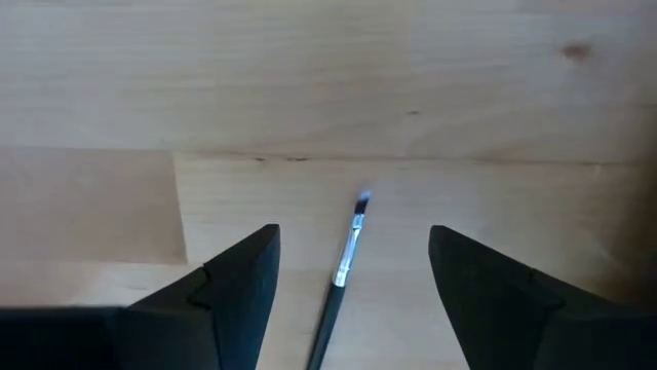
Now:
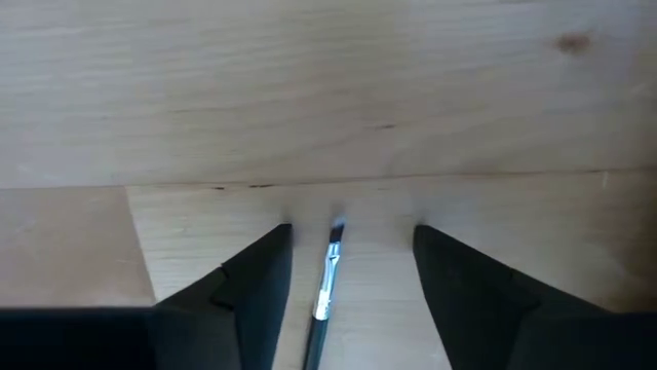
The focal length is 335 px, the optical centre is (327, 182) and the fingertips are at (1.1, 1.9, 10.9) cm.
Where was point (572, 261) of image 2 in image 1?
[563, 245]
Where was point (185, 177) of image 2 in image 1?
[225, 147]
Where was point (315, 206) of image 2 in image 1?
[343, 180]
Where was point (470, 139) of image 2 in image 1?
[483, 129]
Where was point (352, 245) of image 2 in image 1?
[374, 217]
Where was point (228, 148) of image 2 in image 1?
[265, 123]
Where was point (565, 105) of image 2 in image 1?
[567, 104]
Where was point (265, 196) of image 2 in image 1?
[299, 169]
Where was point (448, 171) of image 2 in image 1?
[461, 156]
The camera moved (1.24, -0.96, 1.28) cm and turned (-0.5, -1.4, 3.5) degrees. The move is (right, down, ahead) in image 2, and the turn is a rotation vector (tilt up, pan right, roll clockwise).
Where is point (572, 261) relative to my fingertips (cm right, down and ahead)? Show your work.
Same point in image 1: (563, 245)
Lens distortion: small
With the camera's turn undone = (563, 245) rotated by (0.5, 1.4, -3.5) degrees = (579, 228)
Disparity in y = 228 - 261 = -33 px
Pixels from centre = 228 - 182 = 46 px
Depth = (focal length · move down - pixels from centre · move ahead) / disparity = (335 · (-0.96) - 46 · 1.28) / (-33) = (-321.6 - 58.88) / (-33) = -380.48 / (-33) = 11.5 cm
Right of the camera = (x - centre x) · depth / focal length = (572 - 327) · 11.5 / 335 = 8.4 cm
Down from the camera = (y - centre y) · depth / focal length = (261 - 182) · 11.5 / 335 = 2.7 cm
From the fingertips = (right, down, depth) - fingertips = (8.4, 2.7, 11.5) - (1.1, 1.9, 10.9) = (7.3, 0.8, 0.6) cm
Is that point where the fingertips would close? no
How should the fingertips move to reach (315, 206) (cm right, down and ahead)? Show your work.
Same point in image 1: (343, 180)
Lens distortion: small
With the camera's turn undone = (343, 180) rotated by (0.5, 1.4, -3.5) degrees = (351, 176)
Disparity in x = 351 - 315 = 36 px
Pixels from centre = 351 - 327 = 24 px
Depth = (focal length · move right - pixels from centre · move ahead) / disparity = (335 · 1.24 - 24 · 1.28) / 36 = (415.4 - 30.72) / 36 = 384.68 / 36 = 10.7 cm
Right of the camera = (x - centre x) · depth / focal length = (315 - 327) · 10.7 / 335 = -0.4 cm
Down from the camera = (y - centre y) · depth / focal length = (206 - 182) · 10.7 / 335 = 0.8 cm
From the fingertips = (right, down, depth) - fingertips = (-0.4, 0.8, 10.7) - (1.1, 1.9, 10.9) = (-1.5, -1.1, -0.2) cm
Is that point where the fingertips would close? maybe
